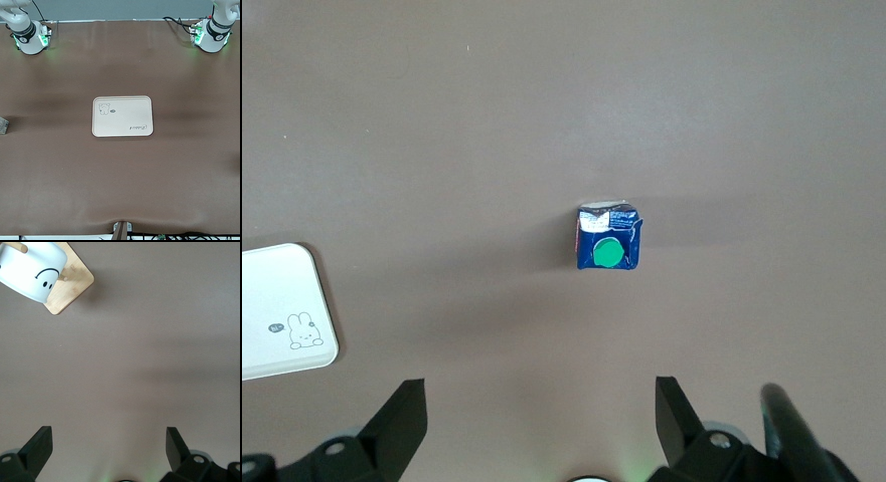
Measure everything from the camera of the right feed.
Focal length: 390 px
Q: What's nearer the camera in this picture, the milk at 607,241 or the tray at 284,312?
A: The milk is nearer the lens.
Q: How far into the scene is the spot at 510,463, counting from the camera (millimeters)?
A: The camera is 697 millimeters from the spot at 510,463.
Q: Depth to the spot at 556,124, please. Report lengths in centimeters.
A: Maybe 59.6 centimeters.
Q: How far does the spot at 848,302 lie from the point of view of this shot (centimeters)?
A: The spot at 848,302 sits about 62.5 centimeters away.
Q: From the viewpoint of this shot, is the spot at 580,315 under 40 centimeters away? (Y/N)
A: N
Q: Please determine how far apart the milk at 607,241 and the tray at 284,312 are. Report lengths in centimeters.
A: Somewhere around 58.6 centimeters.
